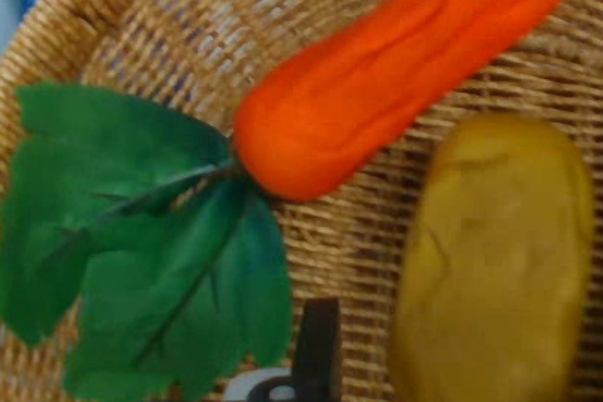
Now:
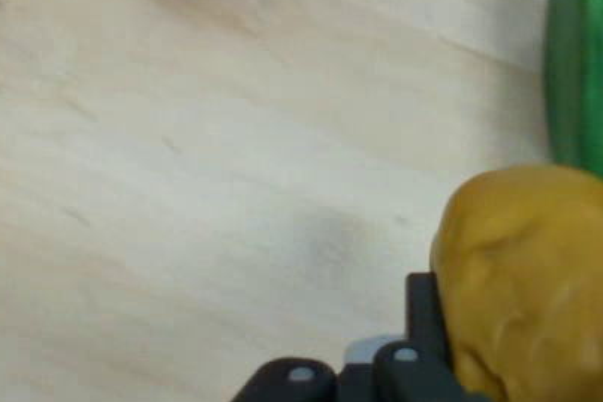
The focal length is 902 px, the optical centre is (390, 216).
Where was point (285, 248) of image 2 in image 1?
out of view
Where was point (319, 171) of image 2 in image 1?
out of view
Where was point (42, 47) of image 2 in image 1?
out of view
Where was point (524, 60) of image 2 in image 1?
out of view
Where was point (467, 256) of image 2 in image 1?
moved
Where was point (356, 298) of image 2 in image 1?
out of view
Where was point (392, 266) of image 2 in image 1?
out of view
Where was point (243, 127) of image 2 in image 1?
out of view
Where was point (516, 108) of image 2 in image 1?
out of view
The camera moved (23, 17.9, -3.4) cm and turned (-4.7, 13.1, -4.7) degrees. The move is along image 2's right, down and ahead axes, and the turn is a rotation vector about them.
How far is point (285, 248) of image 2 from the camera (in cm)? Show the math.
In image 1: out of view, so can't triangulate
Estimated depth ≈ 29.6 cm
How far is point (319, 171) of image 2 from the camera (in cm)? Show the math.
In image 1: out of view, so can't triangulate
Estimated depth ≈ 30.3 cm
